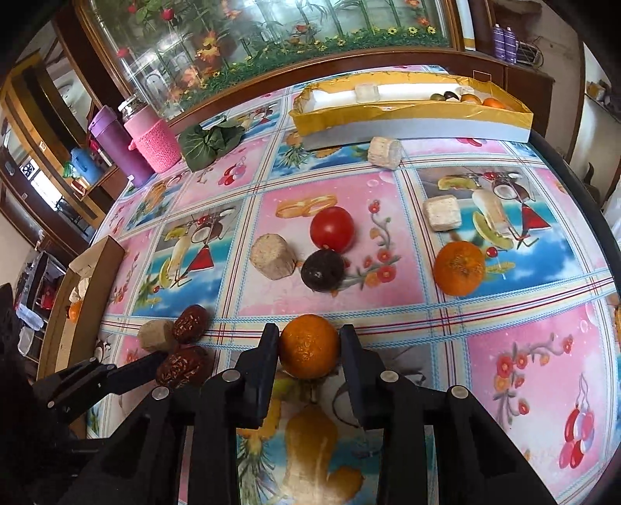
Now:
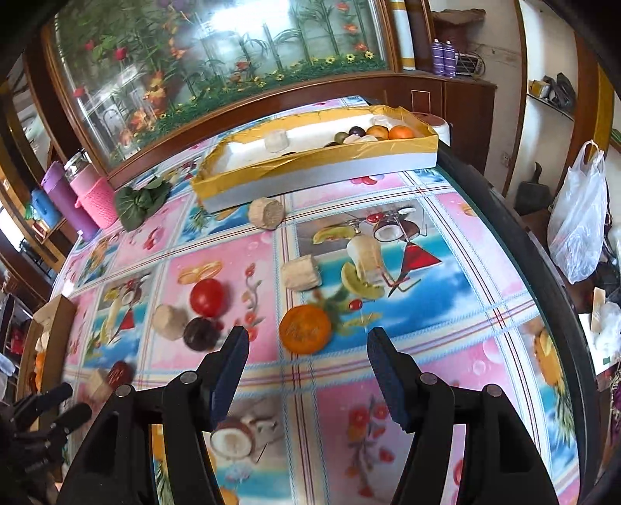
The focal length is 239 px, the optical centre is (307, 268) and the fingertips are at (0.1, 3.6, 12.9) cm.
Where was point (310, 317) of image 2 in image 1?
[474, 253]
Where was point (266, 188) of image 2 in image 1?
[377, 131]
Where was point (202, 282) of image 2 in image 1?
[326, 211]
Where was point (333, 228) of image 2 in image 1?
[454, 177]
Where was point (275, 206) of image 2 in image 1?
[397, 146]
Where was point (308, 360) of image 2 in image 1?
[456, 304]
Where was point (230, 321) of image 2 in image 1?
[358, 259]
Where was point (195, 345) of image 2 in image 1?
[320, 283]
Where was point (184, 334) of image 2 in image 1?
[307, 269]
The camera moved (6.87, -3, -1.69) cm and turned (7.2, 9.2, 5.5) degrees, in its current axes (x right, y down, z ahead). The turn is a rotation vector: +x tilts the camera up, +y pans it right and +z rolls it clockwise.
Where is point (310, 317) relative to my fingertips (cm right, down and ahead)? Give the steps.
Match in image 1: (474, 253)
Lens distortion: too large to triangulate
Depth ≈ 13.5 cm
Right of the camera = (x - centre x) × depth / focal length = (310 - 307) × 13.5 / 239 = 0.2 cm
Down from the camera = (y - centre y) × depth / focal length = (317 - 268) × 13.5 / 239 = 2.8 cm
Offset = (right, down, depth) - fingertips = (0.2, 2.8, 13.5) - (0.1, 3.6, 12.9) = (0.1, -0.8, 0.6) cm
If I closed now, would that point be between the fingertips? maybe
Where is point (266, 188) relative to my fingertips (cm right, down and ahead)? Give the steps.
Match in image 1: (377, 131)
Lens distortion: too large to triangulate
Depth ≈ 25.0 cm
Right of the camera ≈ -4.4 cm
Down from the camera ≈ -8.7 cm
Offset = (right, down, depth) - fingertips = (-4.4, -8.7, 25.0) - (0.1, 3.6, 12.9) = (-4.5, -12.3, 12.1) cm
If I closed now, would that point be between the fingertips? no
